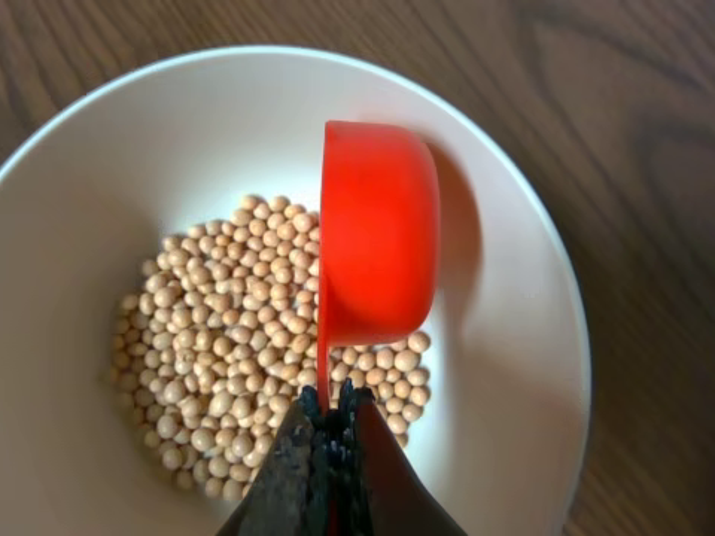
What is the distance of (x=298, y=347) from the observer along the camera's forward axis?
172 mm

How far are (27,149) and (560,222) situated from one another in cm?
21.9

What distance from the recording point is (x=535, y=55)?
0.850 ft

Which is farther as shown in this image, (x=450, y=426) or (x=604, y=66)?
(x=604, y=66)

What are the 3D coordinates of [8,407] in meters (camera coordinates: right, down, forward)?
(-0.100, 0.040, 0.130)

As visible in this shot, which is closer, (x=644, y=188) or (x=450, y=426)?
(x=450, y=426)

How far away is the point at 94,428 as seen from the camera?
156mm

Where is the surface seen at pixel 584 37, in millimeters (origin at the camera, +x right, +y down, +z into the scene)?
(119, -122, 263)

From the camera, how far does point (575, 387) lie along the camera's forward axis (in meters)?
0.12

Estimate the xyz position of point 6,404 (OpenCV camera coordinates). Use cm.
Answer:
(-10.1, 3.9, 13.1)

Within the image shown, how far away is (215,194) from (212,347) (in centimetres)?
5.7

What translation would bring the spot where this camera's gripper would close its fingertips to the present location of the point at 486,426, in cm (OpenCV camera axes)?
(4.6, 1.3, 5.3)

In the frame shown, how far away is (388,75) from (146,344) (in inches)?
4.91

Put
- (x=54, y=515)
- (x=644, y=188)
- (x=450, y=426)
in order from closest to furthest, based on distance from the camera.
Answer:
1. (x=54, y=515)
2. (x=450, y=426)
3. (x=644, y=188)

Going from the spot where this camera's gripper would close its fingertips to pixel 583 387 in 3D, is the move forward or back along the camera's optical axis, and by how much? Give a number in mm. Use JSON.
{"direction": "forward", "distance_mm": 24}

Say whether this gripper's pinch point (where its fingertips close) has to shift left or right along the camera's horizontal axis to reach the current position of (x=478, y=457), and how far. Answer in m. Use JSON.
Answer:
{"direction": "right", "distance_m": 0.043}

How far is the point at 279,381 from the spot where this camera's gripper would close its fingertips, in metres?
0.08

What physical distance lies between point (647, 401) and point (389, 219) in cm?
17.7

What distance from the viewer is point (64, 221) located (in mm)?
143

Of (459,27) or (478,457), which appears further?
(459,27)

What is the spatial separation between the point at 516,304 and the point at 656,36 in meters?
0.21

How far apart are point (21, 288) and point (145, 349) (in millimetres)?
48

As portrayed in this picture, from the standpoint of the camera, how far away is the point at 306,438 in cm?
8.0

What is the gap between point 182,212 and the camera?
7.00 inches

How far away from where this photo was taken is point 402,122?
0.467ft

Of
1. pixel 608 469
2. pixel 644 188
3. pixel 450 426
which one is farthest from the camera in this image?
pixel 644 188

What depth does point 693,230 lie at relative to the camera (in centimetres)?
24.2
